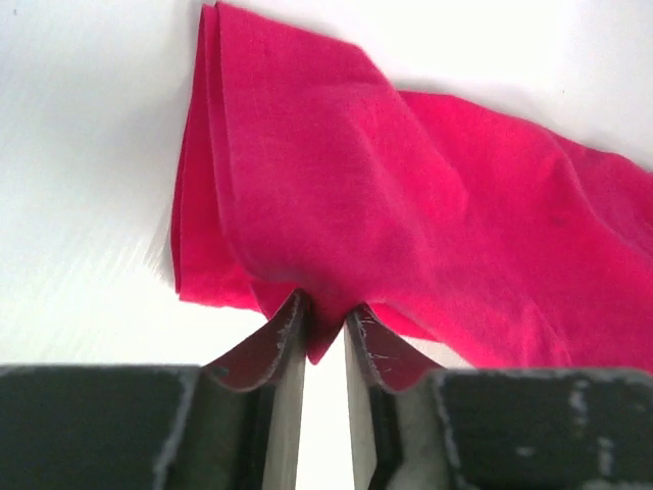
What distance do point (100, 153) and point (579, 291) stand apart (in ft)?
1.121

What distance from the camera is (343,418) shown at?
284mm

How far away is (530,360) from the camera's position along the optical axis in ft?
0.862

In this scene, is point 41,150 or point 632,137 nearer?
point 41,150

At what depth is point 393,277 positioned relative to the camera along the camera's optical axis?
7.65 inches

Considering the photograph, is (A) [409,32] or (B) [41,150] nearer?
(B) [41,150]

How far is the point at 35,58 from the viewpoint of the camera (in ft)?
0.618

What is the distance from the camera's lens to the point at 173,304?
229 millimetres

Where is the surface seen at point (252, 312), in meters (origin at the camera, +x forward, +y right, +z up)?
(0.244, -0.046, -0.043)

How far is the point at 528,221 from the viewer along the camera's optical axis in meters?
0.297

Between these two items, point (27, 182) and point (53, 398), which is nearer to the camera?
point (53, 398)

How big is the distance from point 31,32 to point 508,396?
24.6 cm

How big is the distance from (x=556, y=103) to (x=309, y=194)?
0.252m

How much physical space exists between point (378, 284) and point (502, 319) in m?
0.125

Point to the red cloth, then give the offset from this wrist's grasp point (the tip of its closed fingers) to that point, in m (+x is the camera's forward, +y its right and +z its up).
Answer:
(408, 203), offset (0.088, 0.051, 0.042)

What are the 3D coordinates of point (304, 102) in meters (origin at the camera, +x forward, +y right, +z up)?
(0.214, -0.012, 0.077)

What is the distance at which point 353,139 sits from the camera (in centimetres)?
20.7

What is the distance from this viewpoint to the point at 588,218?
30.3 centimetres
